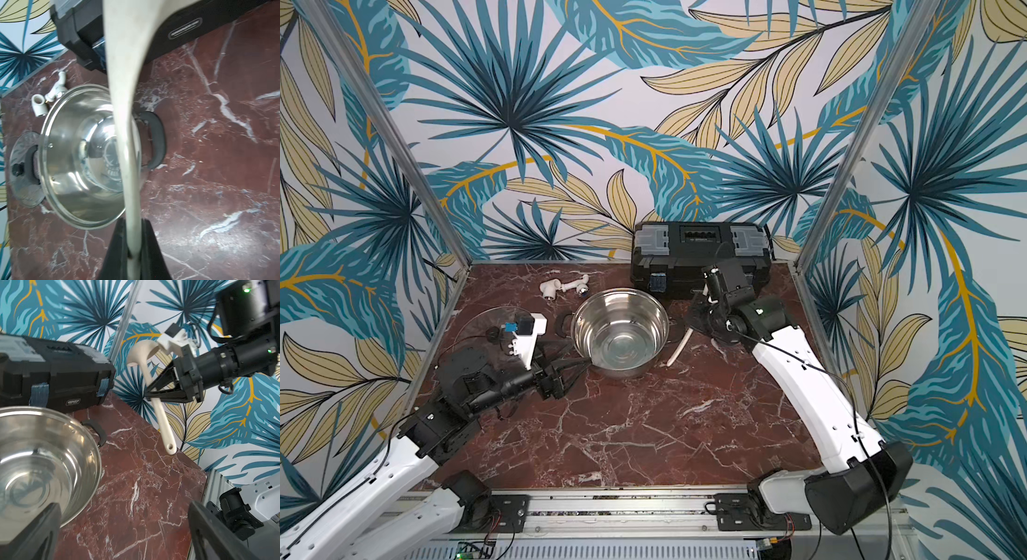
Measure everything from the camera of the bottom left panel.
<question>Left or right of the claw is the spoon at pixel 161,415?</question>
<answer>right</answer>
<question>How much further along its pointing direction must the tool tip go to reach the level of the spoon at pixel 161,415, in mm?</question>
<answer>197</answer>
